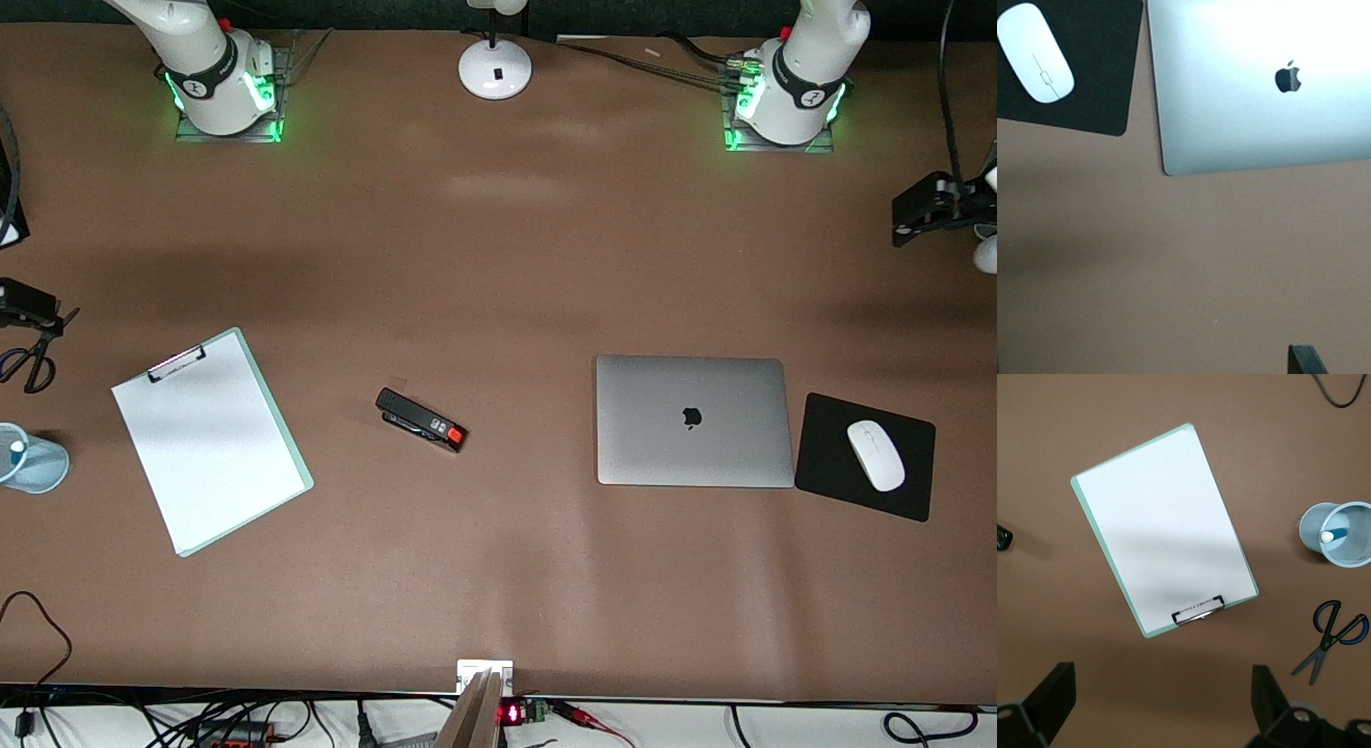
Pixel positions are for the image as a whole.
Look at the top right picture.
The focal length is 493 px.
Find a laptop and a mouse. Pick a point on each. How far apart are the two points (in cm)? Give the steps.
Laptop: pixel (1285, 73), depth ≈ 56.4 cm
Mouse: pixel (1034, 54), depth ≈ 54.2 cm
Offset across the image ≈ 28.3 cm
Depth offset = 56.4 - 54.2 = 2.2 cm
Total distance = √(offset across the image² + depth offset²) = √(28.3² + 2.2²) = 28.4 cm
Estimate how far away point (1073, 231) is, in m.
0.61
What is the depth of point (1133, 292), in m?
0.63
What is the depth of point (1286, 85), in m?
0.57
